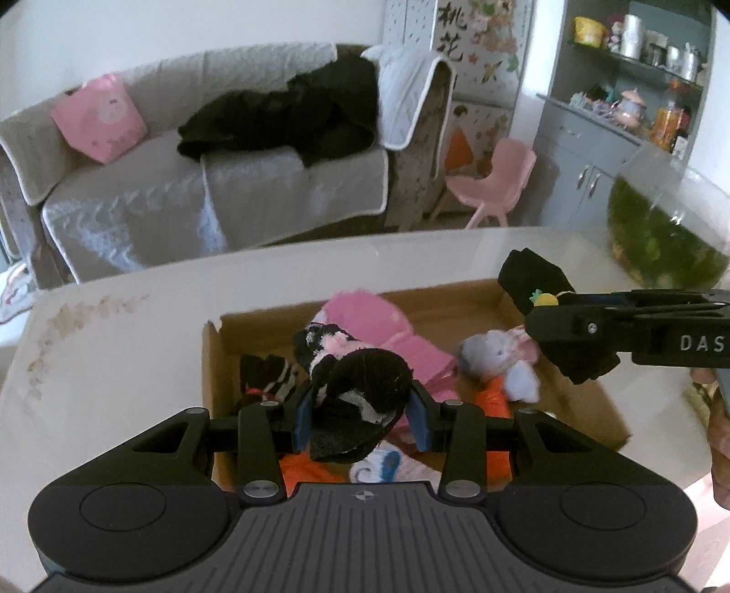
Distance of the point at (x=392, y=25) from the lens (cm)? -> 115.9 cm
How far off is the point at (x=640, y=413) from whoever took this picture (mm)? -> 288 mm
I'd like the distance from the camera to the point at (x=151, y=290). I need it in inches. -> 14.3 in
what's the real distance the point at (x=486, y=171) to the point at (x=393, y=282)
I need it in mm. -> 1318 mm
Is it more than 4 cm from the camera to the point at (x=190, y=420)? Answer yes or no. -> yes
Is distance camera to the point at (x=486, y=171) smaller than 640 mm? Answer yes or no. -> no
